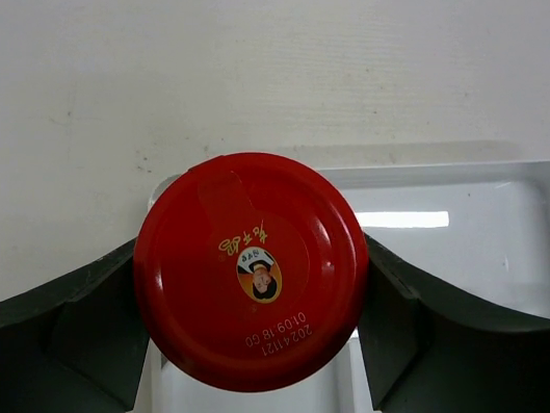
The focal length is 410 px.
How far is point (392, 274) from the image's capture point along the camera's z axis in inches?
4.13

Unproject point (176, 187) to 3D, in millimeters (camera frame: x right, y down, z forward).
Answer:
(-28, -5, 116)

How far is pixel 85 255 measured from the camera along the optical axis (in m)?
0.249

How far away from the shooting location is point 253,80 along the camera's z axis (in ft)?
0.918

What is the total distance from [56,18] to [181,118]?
0.112m

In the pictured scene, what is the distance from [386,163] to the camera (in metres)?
0.282

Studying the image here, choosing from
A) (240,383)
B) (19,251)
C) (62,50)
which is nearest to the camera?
(240,383)

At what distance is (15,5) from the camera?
10.57 inches

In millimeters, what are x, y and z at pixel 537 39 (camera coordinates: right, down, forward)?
(205, -131, 313)

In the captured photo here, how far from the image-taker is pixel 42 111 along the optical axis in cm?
26.0

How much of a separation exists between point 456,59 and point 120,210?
10.43 inches

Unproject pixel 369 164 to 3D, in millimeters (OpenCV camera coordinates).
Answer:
(65, -29, 280)

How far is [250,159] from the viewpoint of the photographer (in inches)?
4.61

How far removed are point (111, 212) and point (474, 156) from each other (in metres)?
0.252

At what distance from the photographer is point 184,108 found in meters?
0.271

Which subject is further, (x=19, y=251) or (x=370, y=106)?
(x=370, y=106)

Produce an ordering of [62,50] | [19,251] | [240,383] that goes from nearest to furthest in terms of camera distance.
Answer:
[240,383] → [19,251] → [62,50]

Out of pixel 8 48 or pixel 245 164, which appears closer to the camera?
pixel 245 164

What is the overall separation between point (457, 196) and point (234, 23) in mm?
199

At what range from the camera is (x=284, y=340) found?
0.110 metres

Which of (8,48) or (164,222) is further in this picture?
(8,48)

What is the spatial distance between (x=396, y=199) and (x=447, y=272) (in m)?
0.059

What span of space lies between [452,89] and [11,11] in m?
0.316
